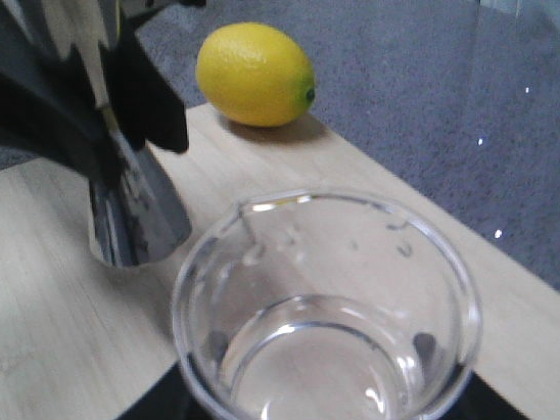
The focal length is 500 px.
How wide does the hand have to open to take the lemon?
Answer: From the image, the width of the lemon is estimated at 80 mm.
